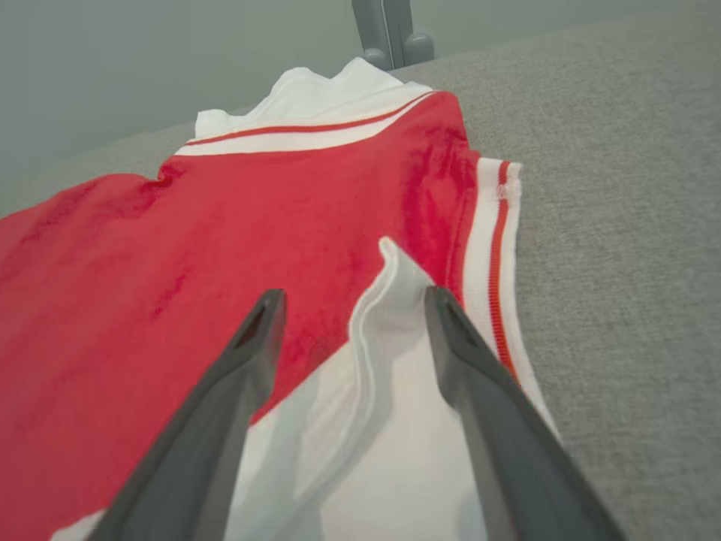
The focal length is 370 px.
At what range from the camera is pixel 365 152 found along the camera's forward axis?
0.175m

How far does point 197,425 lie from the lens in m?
0.067

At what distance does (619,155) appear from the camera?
0.495 ft

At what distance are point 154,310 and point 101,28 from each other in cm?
50.5

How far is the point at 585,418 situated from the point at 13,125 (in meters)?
0.815

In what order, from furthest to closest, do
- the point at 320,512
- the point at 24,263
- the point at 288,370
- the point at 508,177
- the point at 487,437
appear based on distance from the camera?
the point at 24,263
the point at 508,177
the point at 288,370
the point at 320,512
the point at 487,437

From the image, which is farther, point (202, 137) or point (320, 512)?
point (202, 137)

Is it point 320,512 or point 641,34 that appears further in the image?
point 641,34

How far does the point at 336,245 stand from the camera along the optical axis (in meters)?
0.150

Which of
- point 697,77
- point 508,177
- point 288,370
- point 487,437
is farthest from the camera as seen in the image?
point 697,77

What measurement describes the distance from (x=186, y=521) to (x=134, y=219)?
178 millimetres

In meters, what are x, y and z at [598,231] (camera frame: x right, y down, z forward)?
(0.084, -0.014, 0.134)

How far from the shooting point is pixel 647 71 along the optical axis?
6.98 inches

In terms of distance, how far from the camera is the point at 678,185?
0.451ft

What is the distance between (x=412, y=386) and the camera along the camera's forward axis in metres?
0.114

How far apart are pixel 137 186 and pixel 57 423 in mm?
124

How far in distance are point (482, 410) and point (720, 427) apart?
75 mm

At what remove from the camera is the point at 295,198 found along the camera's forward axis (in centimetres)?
17.2

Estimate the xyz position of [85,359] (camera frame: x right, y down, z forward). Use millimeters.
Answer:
(-115, 37, 146)

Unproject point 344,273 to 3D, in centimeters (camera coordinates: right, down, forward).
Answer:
(-0.6, 0.1, 14.1)

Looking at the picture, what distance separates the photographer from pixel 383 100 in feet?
0.649

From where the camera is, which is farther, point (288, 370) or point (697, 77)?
point (697, 77)

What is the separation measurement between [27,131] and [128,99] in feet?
0.671
